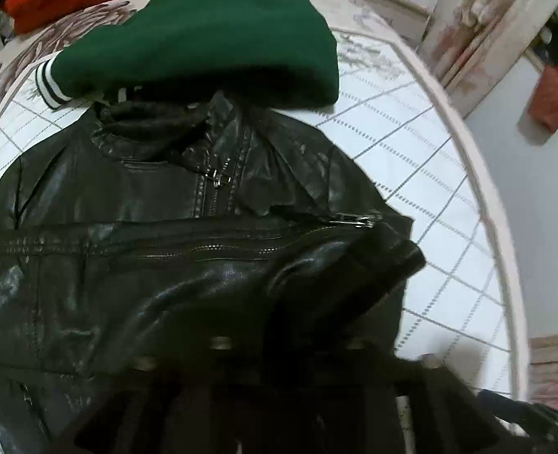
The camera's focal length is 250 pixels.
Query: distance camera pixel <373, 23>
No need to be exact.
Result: Pixel <373, 23> sits about 50 cm away.
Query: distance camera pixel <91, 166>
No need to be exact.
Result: Pixel <91, 166> sits about 20 cm away.
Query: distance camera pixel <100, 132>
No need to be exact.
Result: Pixel <100, 132> sits about 21 cm away.
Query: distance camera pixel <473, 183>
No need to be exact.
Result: Pixel <473, 183> sits about 31 cm away.
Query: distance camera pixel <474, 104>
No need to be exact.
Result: Pixel <474, 104> sits about 89 cm away.
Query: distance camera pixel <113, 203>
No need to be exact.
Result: Pixel <113, 203> sits about 18 cm away.
